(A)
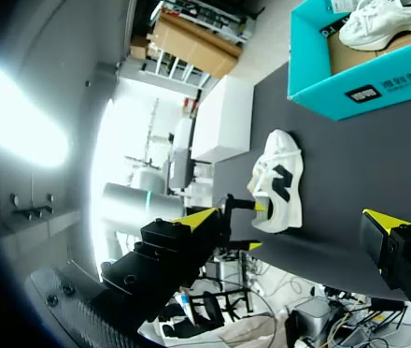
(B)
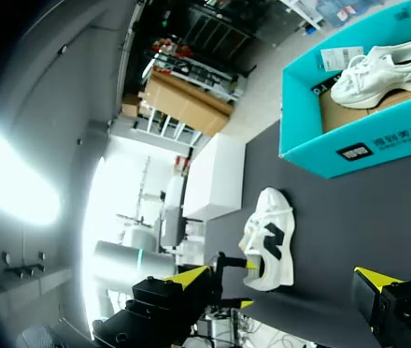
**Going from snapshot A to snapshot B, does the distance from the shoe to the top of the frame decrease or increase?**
increase

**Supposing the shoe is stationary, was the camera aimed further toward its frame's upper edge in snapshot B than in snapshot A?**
yes

